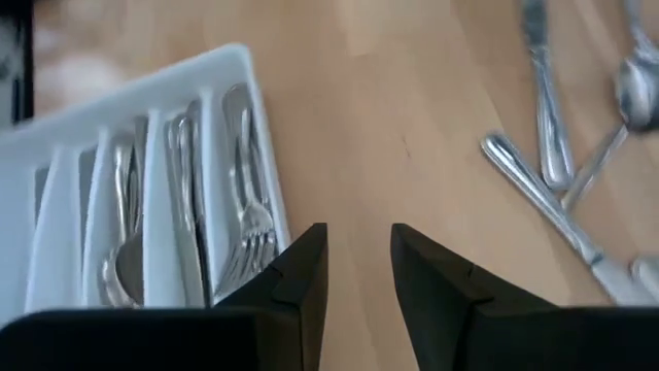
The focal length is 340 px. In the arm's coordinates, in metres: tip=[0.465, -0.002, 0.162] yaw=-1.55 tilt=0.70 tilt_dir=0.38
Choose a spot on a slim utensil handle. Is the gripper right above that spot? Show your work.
Slim utensil handle: at (557, 165)
Spot straight below the gripper: (400, 266)
Gap right in the picture ≈ 0.117 m
Gap up in the picture ≈ 0.069 m
Picture right, in the arm's axes = (cos(yaw), sin(yaw)) = (cos(-1.55), sin(-1.55)) = (0.021, -1.000)
Picture up, in the arm's axes = (-sin(yaw), cos(yaw)) = (1.000, 0.021)
Move = gap right × picture right + gap up × picture up = 0.117 × (0.021, -1.000) + 0.069 × (1.000, 0.021) = (0.071, -0.116) m
New position = tip + move = (0.465, -0.002) + (0.071, -0.116) = (0.536, -0.118) m
Length of the move = √(0.071² + (-0.116)²) = 0.136 m
Lined up (within 0.02 m)? 0.136 ≥ 0.02, so no
